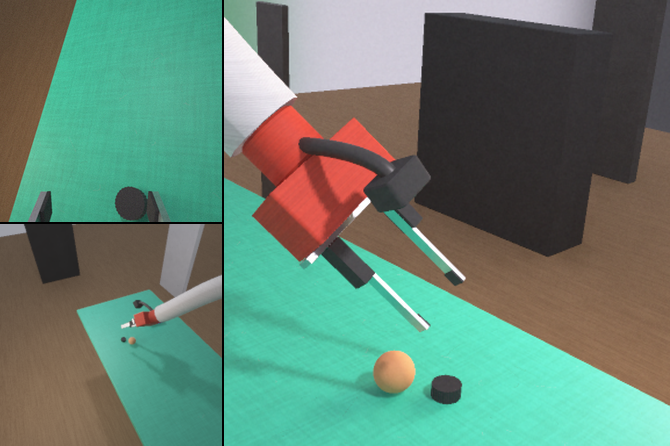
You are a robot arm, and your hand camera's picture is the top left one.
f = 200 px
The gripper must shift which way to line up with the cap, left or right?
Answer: right
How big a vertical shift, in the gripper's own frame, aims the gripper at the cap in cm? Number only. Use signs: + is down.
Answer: 5.4
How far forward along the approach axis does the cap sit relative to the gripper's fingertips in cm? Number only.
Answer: 6.3
